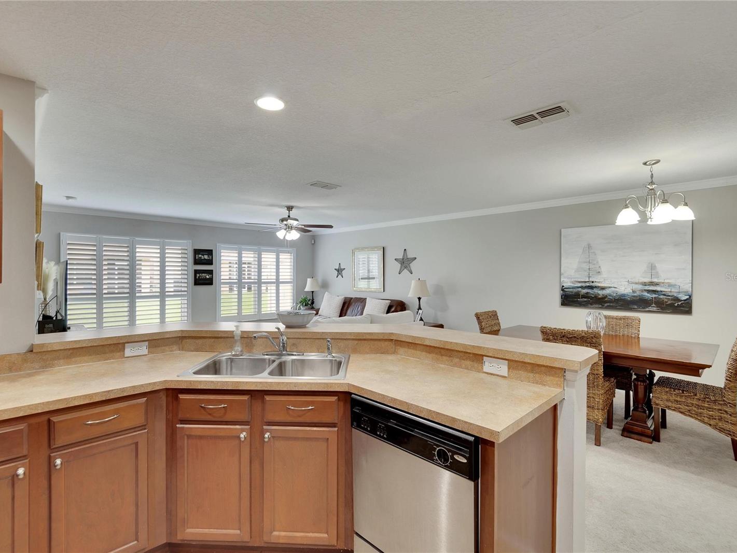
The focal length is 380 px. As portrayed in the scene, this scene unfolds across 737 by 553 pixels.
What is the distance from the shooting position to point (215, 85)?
6.49 feet

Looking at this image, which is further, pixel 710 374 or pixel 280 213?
pixel 280 213

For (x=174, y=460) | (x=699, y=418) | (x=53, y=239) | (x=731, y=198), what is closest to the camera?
(x=174, y=460)

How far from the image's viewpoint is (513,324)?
548 cm

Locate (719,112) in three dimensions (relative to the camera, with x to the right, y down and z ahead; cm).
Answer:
(210, -98, 232)

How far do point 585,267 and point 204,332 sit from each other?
444 centimetres

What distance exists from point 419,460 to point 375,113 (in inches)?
76.3

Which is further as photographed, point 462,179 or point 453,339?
point 462,179

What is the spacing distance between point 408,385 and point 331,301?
6149 mm

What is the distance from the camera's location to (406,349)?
2496 mm

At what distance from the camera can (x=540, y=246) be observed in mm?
5203

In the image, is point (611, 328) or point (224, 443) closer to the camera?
point (224, 443)

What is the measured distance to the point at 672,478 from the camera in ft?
9.17

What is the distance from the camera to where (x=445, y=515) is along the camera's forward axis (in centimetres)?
148

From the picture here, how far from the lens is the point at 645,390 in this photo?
135 inches

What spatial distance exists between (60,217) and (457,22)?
6432 millimetres

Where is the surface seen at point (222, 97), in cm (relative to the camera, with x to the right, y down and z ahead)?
(-83, -102, 212)

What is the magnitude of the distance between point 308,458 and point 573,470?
1249 mm

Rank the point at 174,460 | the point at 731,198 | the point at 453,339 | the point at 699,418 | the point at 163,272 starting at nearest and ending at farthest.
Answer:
the point at 174,460
the point at 453,339
the point at 699,418
the point at 731,198
the point at 163,272

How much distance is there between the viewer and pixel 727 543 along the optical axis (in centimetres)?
215

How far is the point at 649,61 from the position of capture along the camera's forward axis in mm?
1779

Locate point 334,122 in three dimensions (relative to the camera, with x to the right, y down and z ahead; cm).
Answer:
(-23, -102, 248)

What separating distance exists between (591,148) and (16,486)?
3935 millimetres
